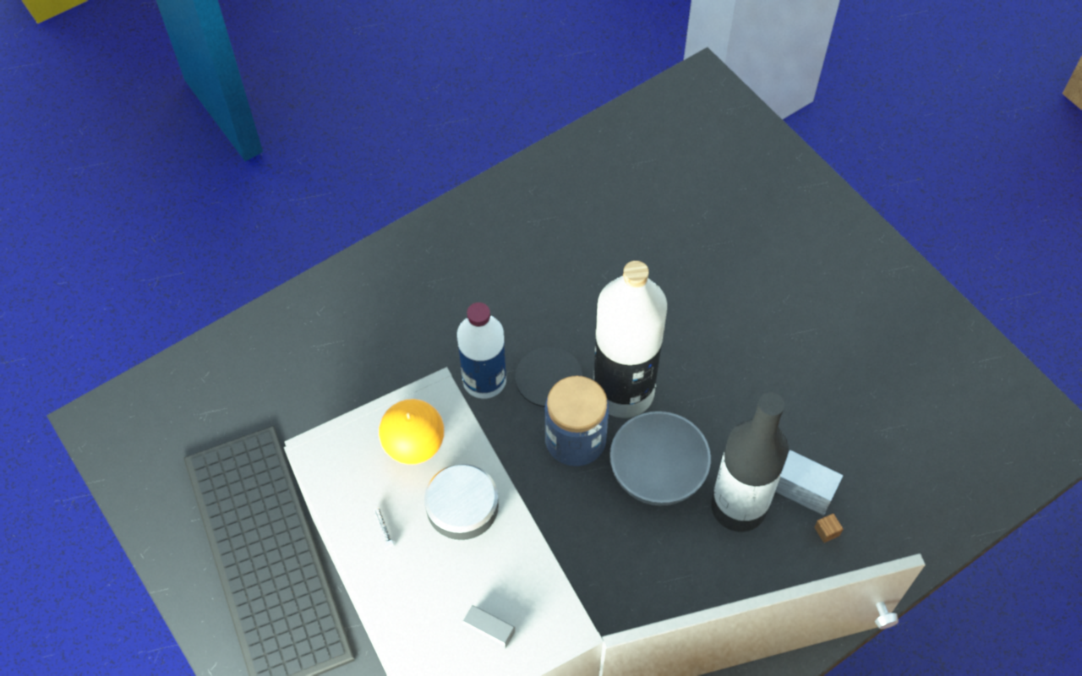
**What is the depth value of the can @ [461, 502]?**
around 1.50 m

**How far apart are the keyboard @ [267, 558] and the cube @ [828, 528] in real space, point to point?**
around 0.75 m

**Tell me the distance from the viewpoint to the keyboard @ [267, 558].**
around 1.73 m

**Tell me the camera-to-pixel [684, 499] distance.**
around 1.74 m

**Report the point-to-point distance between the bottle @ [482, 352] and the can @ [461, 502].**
around 0.30 m

